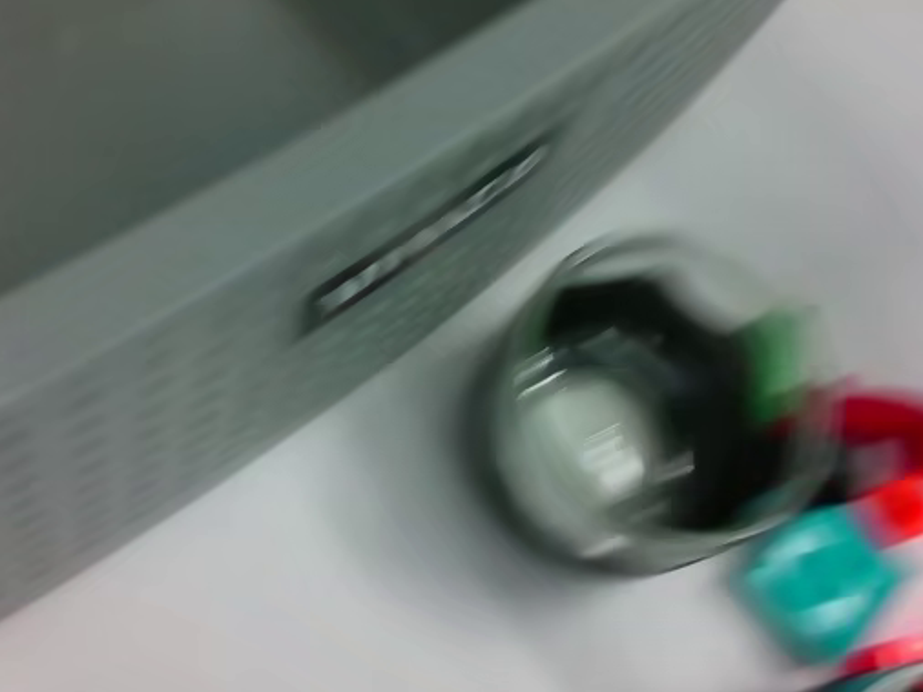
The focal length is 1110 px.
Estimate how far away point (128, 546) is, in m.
0.258
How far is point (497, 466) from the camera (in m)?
0.263
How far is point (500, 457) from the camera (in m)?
0.257
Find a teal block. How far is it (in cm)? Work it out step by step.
Position in the image: (814, 581)
Opposite edges: (772, 630), (865, 537)
Span in pixels = √((865 − 772)² + (630 − 537)²) = 132 px
Physical span ≈ 3.5 cm
Distance = focal length × physical span / span in pixels = 1110 × 3.5 / 132 = 29.4 cm
